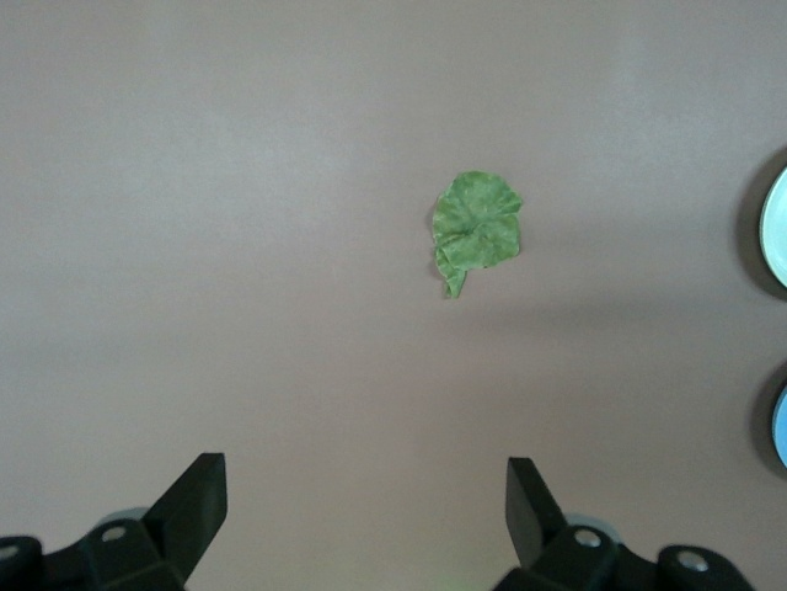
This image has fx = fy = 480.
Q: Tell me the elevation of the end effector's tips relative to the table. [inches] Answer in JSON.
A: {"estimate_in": 16.6}
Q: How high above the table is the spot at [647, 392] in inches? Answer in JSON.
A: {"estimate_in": 0.0}
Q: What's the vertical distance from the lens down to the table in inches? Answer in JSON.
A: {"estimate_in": 22.5}
